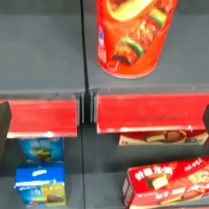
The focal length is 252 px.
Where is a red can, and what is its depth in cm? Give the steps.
Location: (134, 23)
Endpoints: (97, 29), (167, 29)
Span in the image = 167 - 97 = 70 px
True span ≈ 6.0 cm
Distance from the camera = focal length * true span / span in the image = 252 * 6.0 / 70 = 21.6 cm
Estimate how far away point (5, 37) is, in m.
0.288
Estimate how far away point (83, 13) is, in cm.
31.5
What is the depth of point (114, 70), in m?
0.241
